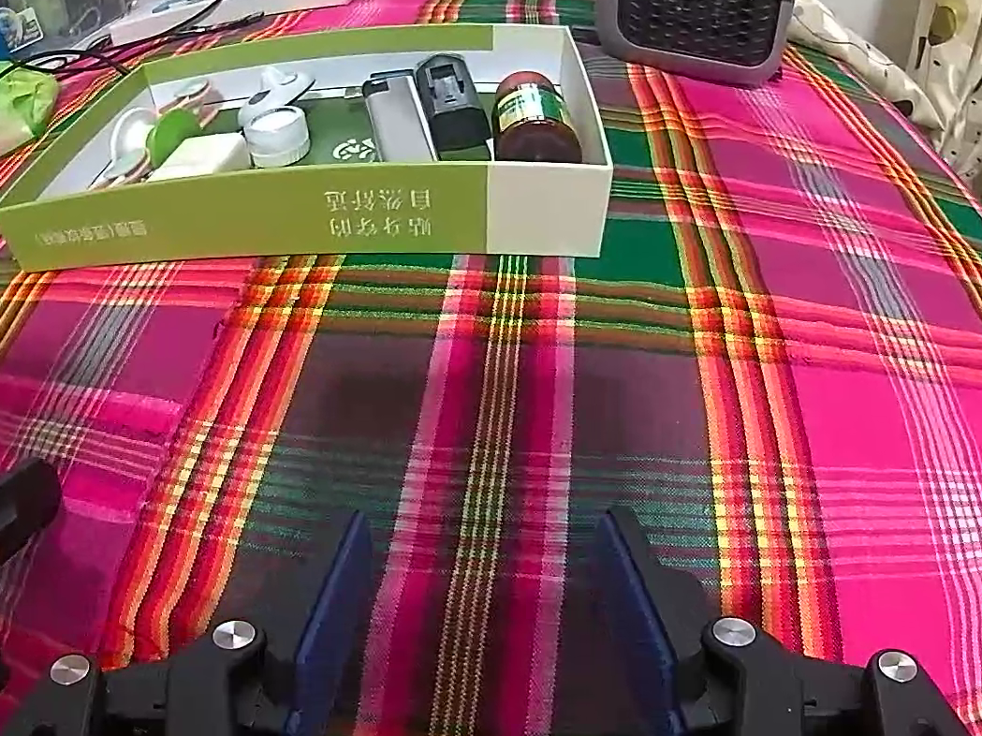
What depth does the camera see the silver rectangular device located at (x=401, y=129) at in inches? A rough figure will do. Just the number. 8
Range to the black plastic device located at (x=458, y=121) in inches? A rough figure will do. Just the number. 9
